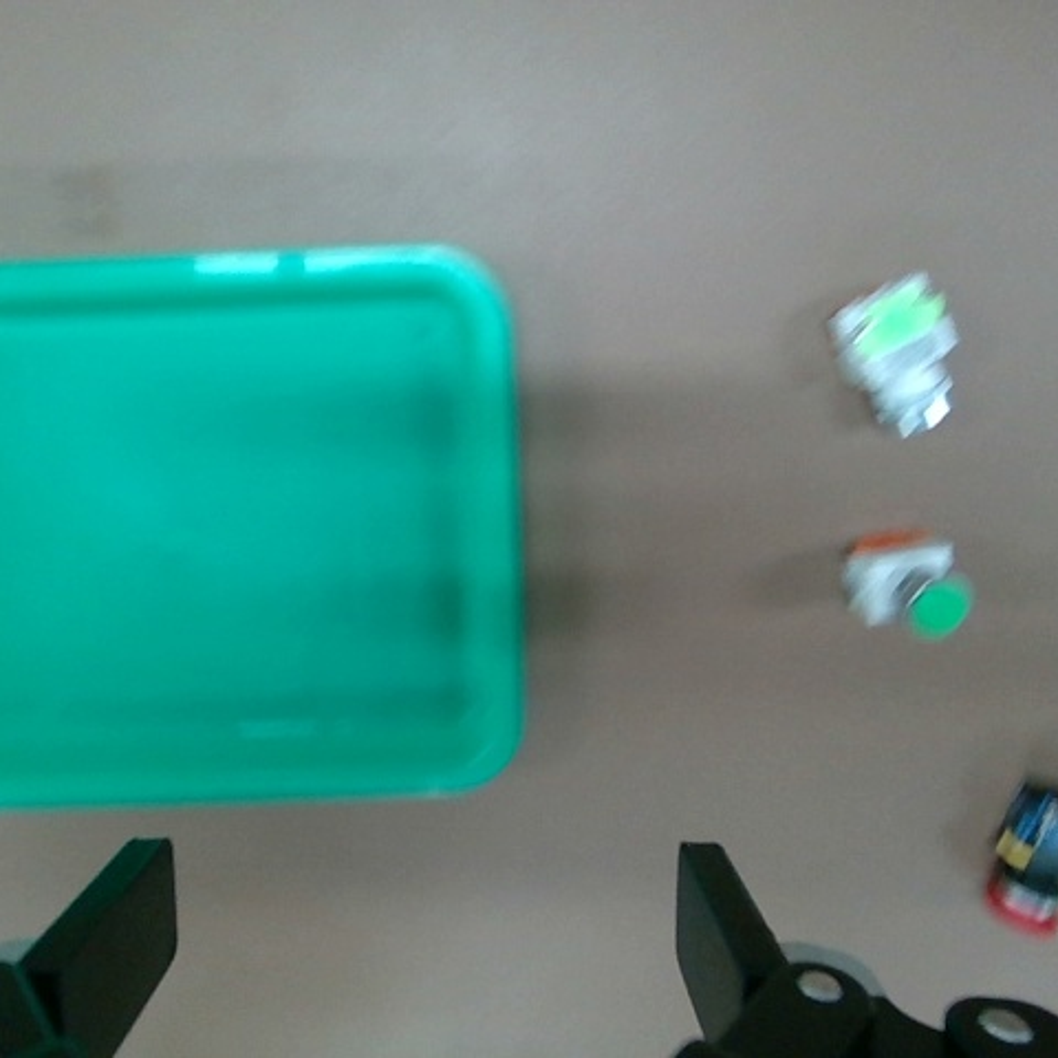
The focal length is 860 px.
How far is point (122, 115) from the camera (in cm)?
36.1
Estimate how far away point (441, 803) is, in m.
0.480
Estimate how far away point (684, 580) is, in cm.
43.7
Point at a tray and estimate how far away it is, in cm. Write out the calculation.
Position in the image: (170, 530)
Edge pixels: (138, 259), (156, 803)
Apparent size = √((156 - 138)² + (803 - 259)²) = 544 px
Real size ≈ 27.1 cm
Distance from the camera = focal length × real size / apparent size = 860 × 27.1 / 544 = 42.8 cm
